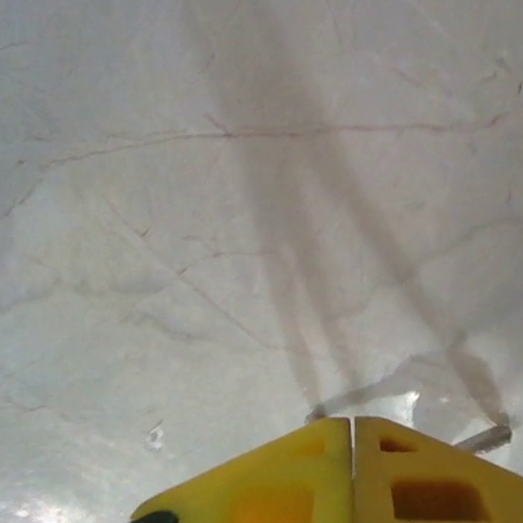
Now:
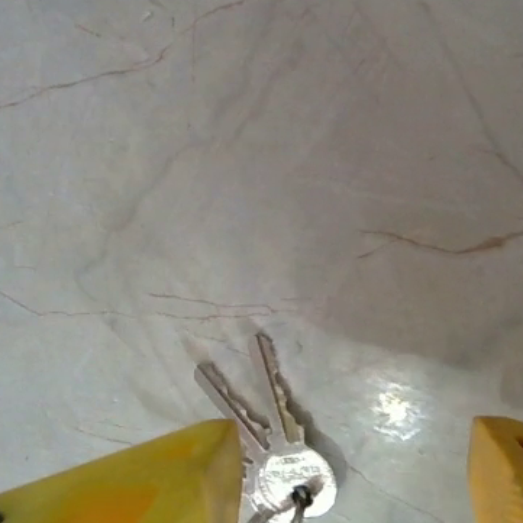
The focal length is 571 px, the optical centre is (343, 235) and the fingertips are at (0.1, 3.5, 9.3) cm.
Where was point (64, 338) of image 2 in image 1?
[291, 376]
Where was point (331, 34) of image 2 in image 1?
out of view
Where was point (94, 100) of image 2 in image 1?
[394, 150]
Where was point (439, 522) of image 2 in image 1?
out of view
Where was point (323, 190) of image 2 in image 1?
out of view
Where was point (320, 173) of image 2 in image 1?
out of view
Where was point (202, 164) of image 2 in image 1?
[515, 241]
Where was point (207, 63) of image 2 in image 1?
out of view
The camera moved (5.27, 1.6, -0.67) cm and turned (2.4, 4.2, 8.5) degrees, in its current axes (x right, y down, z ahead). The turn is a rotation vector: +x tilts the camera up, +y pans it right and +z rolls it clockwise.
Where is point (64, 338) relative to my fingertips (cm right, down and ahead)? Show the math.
In image 1: (291, 376)
Lens distortion: small
Corrected for the turn = (291, 376) rotated by (-2.4, -4.2, -8.5) degrees = (271, 412)
Disparity in x = 271 - 64 = 207 px
Pixels from centre = 271 - 343 = -72 px
Depth = (focal length * move right - pixels from centre * move ahead) / disparity = (571 * 5.27 - (-72) * (-0.67)) / 207 = (3009.17 - 48.24) / 207 = 2960.93 / 207 = 14.3 cm
Right of the camera = (x - centre x) * depth / focal length = (64 - 343) * 14.3 / 571 = -7.0 cm
Down from the camera = (y - centre y) * depth / focal length = (338 - 235) * 14.3 / 571 = 2.6 cm
Offset = (right, down, depth) - fingertips = (-7.0, 2.6, 14.3) - (0.1, 3.5, 9.3) = (-7.1, -0.9, 5.0) cm
Between the fingers? no
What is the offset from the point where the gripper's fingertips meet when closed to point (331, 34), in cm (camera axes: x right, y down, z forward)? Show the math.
In image 1: out of view, so can't triangulate
Depth by eye ≈ 9.9 cm
Right of the camera = (x - centre x) * depth / focal length = (331 - 343) * 9.9 / 571 = -0.2 cm
Down from the camera = (y - centre y) * depth / focal length = (34 - 235) * 9.9 / 571 = -3.5 cm
Offset = (right, down, depth) - fingertips = (-0.2, -3.5, 9.9) - (0.1, 3.5, 9.3) = (-0.3, -7.0, 0.6) cm
Between the fingers? no
